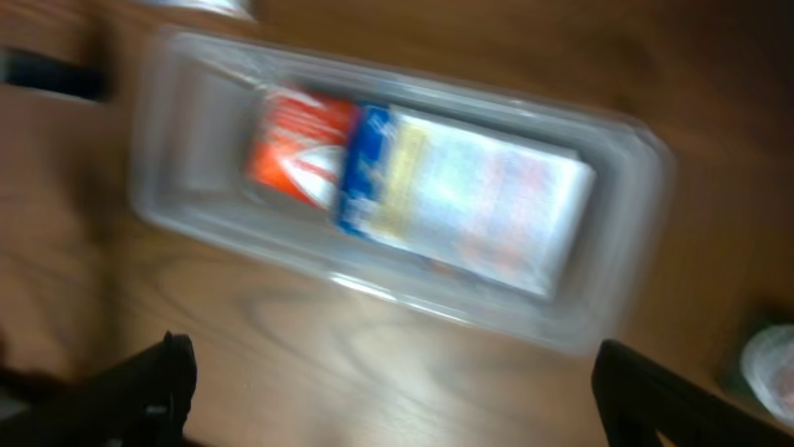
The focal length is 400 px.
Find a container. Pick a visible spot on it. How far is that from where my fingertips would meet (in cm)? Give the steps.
Where the fingertips would meet: pixel (392, 369), depth ~ 9.5 cm
Container: pixel (211, 73), depth ~ 36.3 cm
Forward = object depth - fingertip depth = 36.3 - 9.5 = 26.8 cm
Right of the fingertips ~ -16.5 cm
Down from the fingertips ~ -16.9 cm
Straight-line distance = sqrt(forward**2 + right**2 + down**2) = sqrt(26.8**2 + (-16.5)**2 + (-16.9)**2) = 35.7 cm
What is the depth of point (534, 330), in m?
0.33
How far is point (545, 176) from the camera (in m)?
0.29
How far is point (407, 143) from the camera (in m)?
0.30
